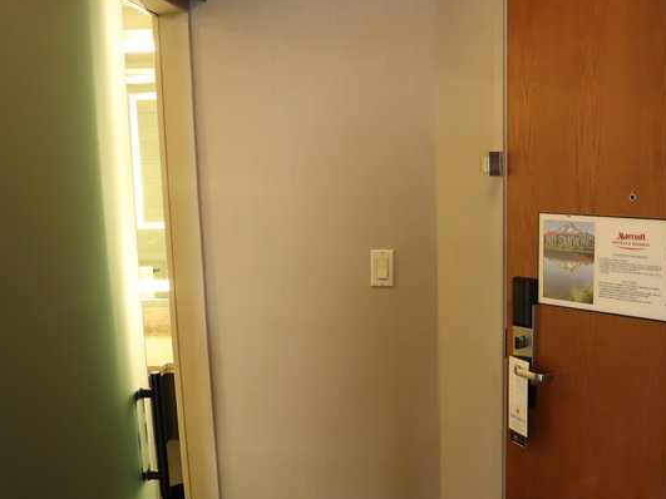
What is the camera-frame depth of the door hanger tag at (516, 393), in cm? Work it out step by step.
Edge pixels: (519, 358), (516, 438)
Physical size across the view ≈ 23.7 cm
Size in pixels = √((519 − 516)² + (438 − 358)²) = 80 px
Focal length ≈ 820 px
Distance = focal length × physical size / size in pixels = 820 × 23.7 / 80 = 242.9 cm
